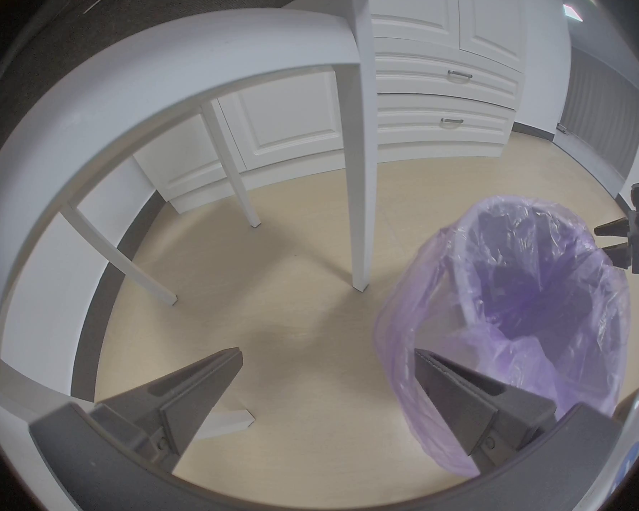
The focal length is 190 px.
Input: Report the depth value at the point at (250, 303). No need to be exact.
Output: 0.39 metres.
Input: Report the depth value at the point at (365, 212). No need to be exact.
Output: 0.21 metres.
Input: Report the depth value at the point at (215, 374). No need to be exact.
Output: 0.07 metres.
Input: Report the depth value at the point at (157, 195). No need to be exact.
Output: 0.78 metres.
